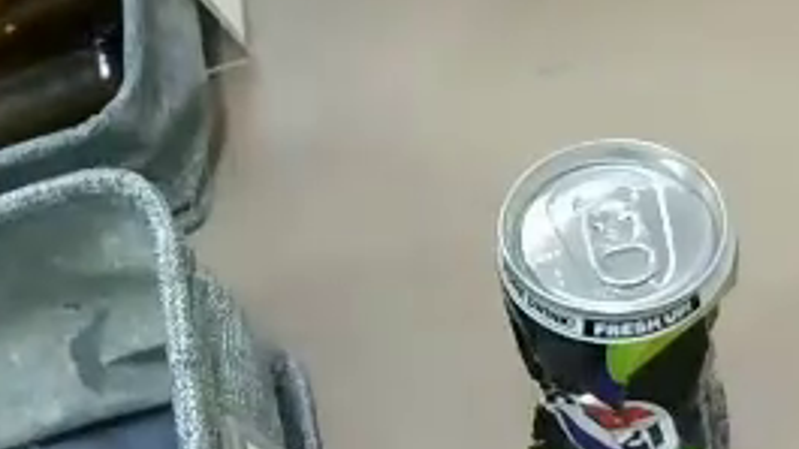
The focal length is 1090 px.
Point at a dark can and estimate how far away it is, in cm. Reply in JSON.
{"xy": [613, 233], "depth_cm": 24.4}
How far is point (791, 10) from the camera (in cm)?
45.1
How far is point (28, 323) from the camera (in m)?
0.372
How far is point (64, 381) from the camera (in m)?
0.376
